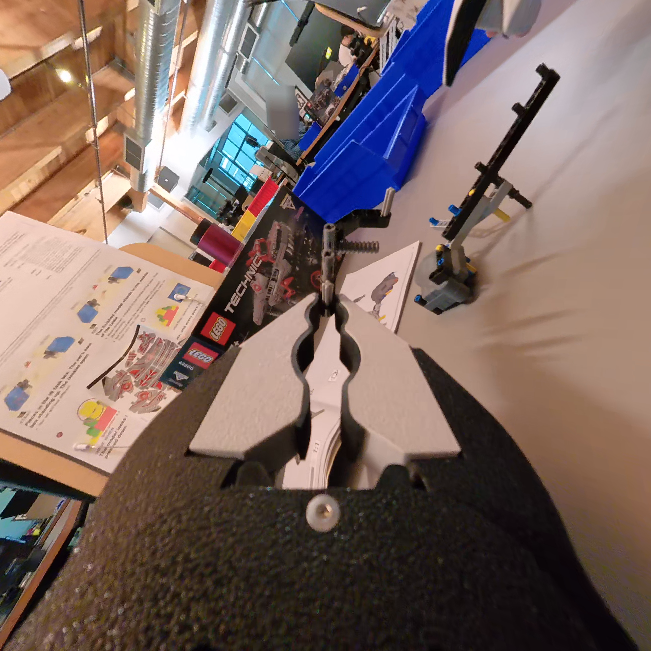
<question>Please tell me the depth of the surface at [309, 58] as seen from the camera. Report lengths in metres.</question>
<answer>It's 4.83 metres away.</answer>
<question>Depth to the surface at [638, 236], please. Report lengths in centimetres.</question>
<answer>Roughly 14 centimetres from the viewpoint.</answer>
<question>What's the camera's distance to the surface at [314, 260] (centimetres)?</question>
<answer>Maybe 42 centimetres.</answer>
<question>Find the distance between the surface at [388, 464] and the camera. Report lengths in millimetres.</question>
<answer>About 61 millimetres from the camera.</answer>
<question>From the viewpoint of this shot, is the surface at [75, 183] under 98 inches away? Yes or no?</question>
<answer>No.</answer>
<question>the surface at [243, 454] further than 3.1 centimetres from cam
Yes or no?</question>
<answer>Yes.</answer>
